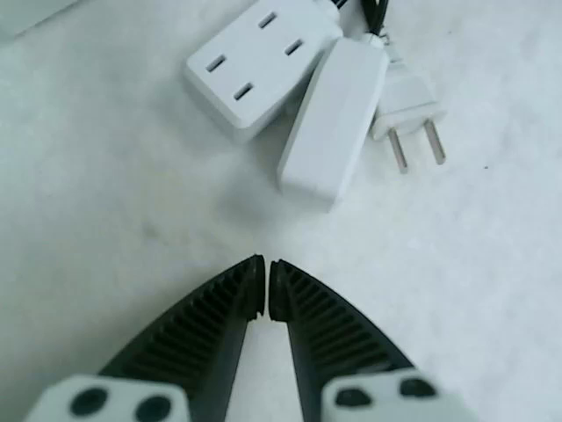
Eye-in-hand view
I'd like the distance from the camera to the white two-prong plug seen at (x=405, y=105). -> ~132 mm
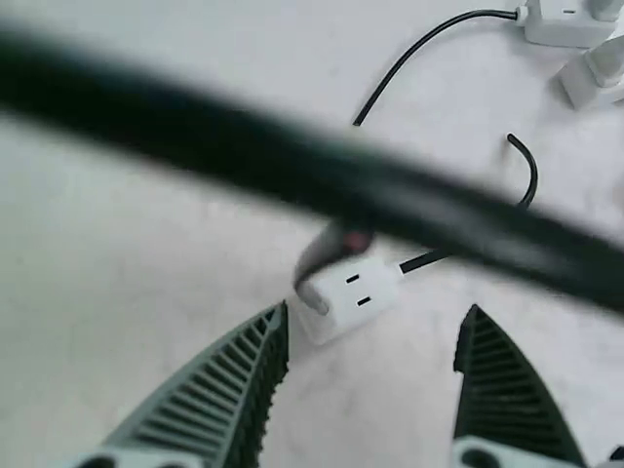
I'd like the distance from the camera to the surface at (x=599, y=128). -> ~259 mm
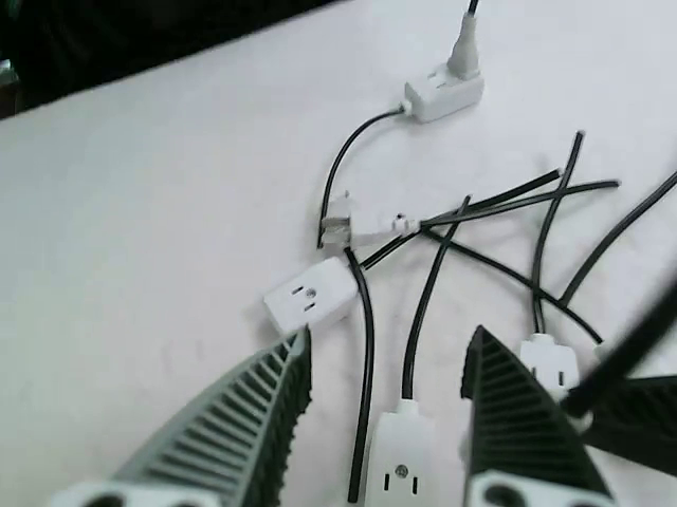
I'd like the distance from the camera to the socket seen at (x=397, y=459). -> ~205 mm
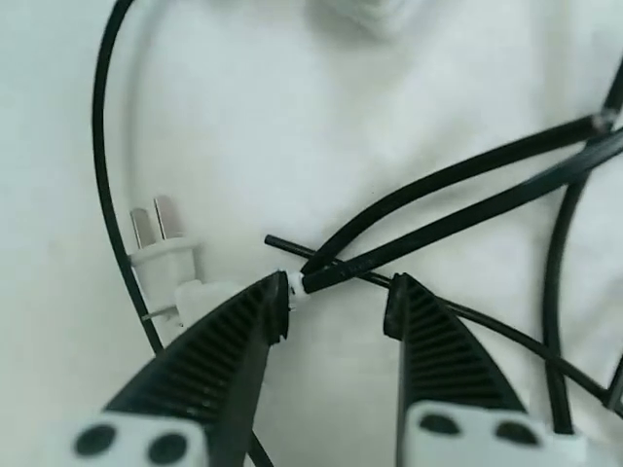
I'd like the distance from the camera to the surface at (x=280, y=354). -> ~161 mm
